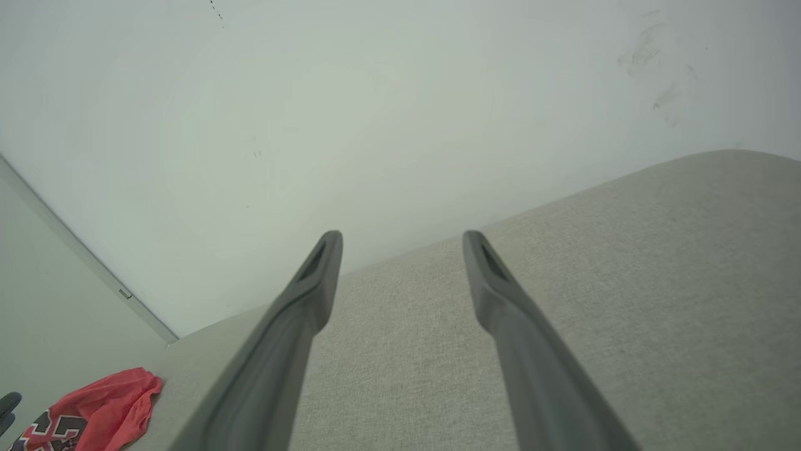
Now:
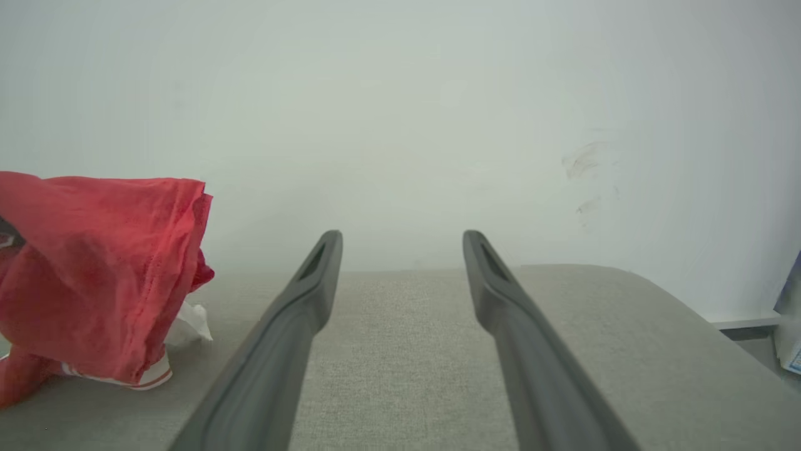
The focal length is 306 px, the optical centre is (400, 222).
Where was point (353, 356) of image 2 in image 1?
[466, 302]
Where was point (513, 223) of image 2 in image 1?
[585, 145]
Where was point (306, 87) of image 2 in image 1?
[348, 97]
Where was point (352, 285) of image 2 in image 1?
[445, 250]
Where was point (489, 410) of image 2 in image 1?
[602, 311]
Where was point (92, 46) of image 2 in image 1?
[181, 134]
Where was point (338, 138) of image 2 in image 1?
[389, 130]
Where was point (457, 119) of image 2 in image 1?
[491, 66]
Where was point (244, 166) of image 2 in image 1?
[323, 184]
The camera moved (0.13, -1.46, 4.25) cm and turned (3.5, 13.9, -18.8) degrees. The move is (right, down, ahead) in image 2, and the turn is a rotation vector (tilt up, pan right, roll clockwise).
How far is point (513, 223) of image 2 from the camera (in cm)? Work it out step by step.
Same point in image 1: (585, 145)
Lens distortion: small
Without the rotation = (585, 145) rotated by (-3.5, -13.9, 18.8) degrees = (505, 216)
Shift in x = 505 - 513 = -8 px, too small to triangulate
Estimated depth ≈ 60.7 cm
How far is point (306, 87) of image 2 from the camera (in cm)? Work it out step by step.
Same point in image 1: (348, 97)
Lens distortion: small
Without the rotation = (348, 97) rotated by (-3.5, -13.9, 18.8) degrees = (314, 89)
Shift in x = 314 - 306 = 8 px, too small to triangulate
Estimated depth ≈ 52.7 cm
